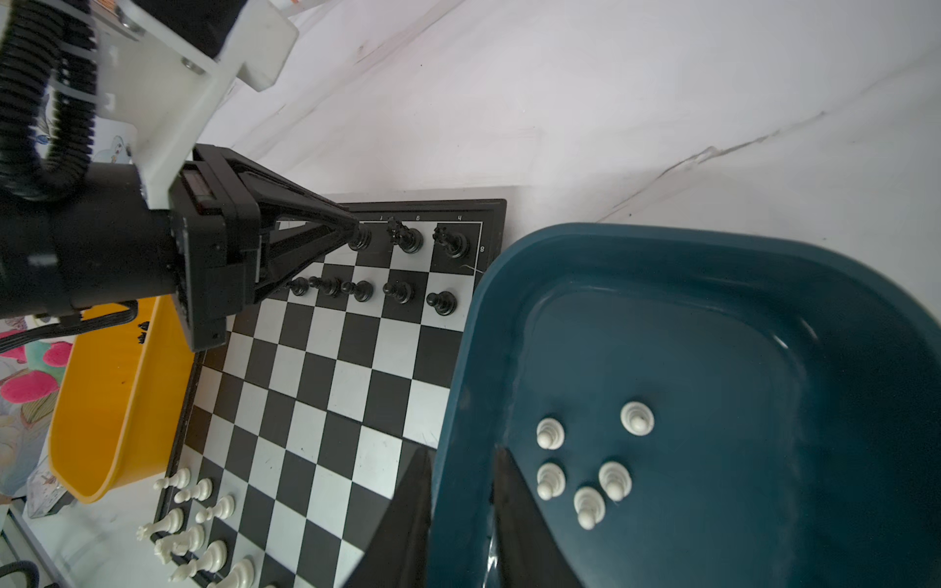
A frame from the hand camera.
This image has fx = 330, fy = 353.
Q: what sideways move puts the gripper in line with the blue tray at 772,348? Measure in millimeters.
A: I'd say 157 millimeters right.
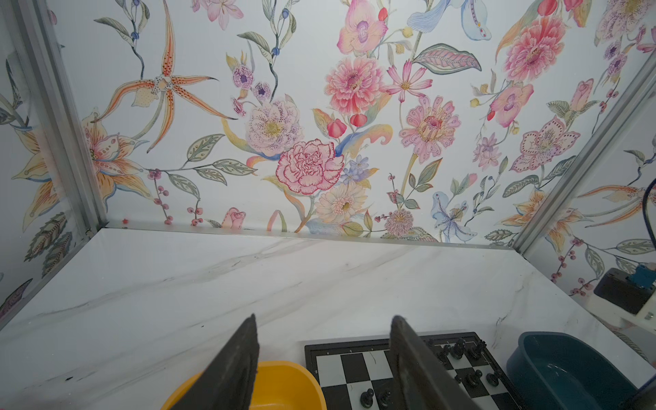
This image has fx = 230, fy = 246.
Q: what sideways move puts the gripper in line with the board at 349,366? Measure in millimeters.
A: I'd say 38 millimeters right.
